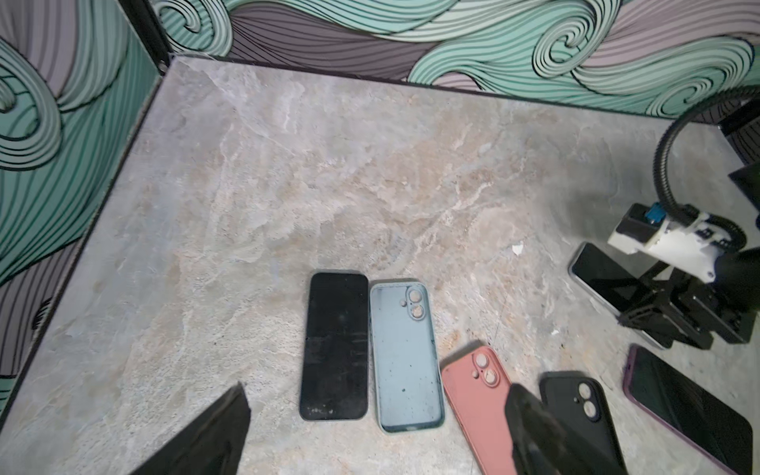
You point straight at the pink case near (479, 401) after moving 12.1 cm to the right and 19.6 cm down.
Measured against the claw, the black case near (558, 386) lies right.
The arm's lateral step to align the jaws with the light blue case near (407, 373) is 4.1 cm to the right.
